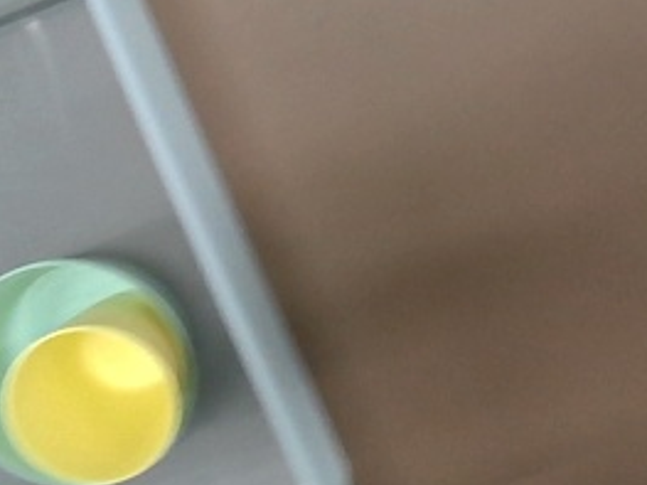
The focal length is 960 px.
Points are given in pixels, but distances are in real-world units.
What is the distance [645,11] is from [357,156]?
6.36 inches

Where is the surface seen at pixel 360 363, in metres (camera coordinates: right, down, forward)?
(0.021, 0.065, 0.522)

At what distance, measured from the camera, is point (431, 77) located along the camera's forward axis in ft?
1.559

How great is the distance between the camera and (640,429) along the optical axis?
0.521m

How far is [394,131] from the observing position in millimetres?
485

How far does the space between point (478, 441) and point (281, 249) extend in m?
0.154

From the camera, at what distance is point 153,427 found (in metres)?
0.462

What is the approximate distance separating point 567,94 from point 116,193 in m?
0.237

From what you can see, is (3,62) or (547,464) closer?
(3,62)

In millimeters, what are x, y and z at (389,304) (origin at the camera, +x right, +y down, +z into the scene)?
(36, 32, 511)

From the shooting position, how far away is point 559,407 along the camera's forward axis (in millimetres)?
521

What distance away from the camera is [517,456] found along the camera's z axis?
0.530m

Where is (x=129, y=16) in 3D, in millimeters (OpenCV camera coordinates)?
(-84, -99, 418)

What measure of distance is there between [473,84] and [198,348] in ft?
0.667

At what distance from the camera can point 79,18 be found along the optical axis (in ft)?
1.568

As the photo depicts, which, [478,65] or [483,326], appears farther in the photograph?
[483,326]

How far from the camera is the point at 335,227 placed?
501mm

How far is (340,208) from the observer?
0.498 metres

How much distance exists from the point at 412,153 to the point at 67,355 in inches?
7.68

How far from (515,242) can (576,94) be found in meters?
0.083
